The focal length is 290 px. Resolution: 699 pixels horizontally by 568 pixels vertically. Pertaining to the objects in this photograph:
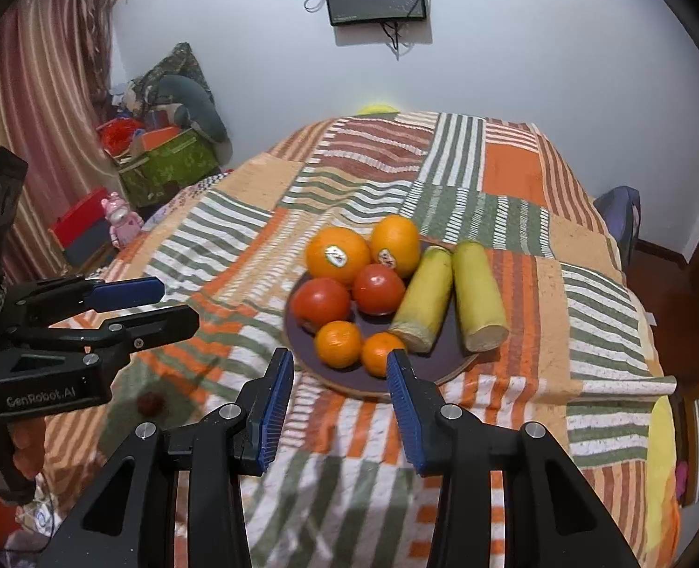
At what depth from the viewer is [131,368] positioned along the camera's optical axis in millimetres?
226

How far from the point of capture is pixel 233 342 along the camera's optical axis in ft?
0.799

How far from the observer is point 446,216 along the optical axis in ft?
1.203

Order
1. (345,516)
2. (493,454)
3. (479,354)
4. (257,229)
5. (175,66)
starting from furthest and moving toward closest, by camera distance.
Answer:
(175,66)
(257,229)
(479,354)
(345,516)
(493,454)

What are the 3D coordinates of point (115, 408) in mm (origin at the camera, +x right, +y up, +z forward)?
(-229, -123, 194)

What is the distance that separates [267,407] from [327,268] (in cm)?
18.9

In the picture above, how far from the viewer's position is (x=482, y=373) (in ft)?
0.642

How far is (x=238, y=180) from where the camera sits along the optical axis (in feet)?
1.462

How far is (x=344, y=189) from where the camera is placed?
0.445m

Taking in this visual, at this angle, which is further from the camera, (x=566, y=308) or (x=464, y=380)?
(x=566, y=308)

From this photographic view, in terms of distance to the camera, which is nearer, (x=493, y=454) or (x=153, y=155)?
(x=493, y=454)

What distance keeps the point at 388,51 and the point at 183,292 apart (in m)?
1.223

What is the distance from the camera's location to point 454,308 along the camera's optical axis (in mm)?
247

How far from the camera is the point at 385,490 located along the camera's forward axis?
145 mm

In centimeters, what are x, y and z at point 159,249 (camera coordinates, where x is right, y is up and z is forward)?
(-27.5, 5.2, 35.1)

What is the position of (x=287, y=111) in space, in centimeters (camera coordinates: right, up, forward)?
(-30.5, 86.7, 123.9)

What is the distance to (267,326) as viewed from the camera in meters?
0.258

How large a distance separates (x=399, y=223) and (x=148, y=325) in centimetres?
22.5

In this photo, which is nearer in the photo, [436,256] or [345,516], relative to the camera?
[345,516]

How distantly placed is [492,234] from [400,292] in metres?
0.196

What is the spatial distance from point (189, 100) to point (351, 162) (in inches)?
51.63

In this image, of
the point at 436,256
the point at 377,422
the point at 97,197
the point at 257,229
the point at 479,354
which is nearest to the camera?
the point at 377,422

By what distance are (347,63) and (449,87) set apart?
45.3 cm
